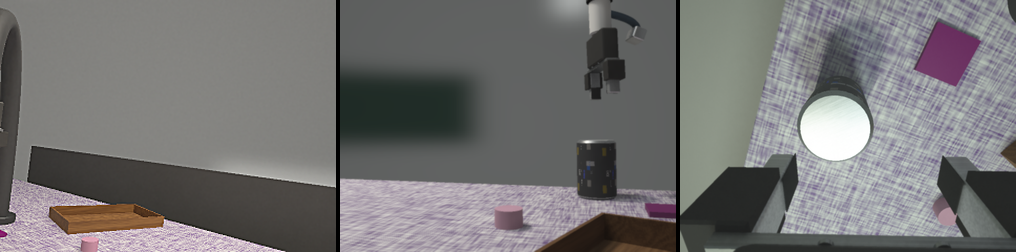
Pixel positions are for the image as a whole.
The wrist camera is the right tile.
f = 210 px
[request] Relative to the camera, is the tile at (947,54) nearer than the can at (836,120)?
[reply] No
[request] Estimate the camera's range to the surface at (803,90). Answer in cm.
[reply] Around 30 cm
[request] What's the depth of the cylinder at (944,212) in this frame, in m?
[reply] Around 0.35 m
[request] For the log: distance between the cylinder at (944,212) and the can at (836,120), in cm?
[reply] Around 27 cm
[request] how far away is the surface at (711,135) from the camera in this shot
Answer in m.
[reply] Around 1.14 m
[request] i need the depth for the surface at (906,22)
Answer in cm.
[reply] Around 27 cm
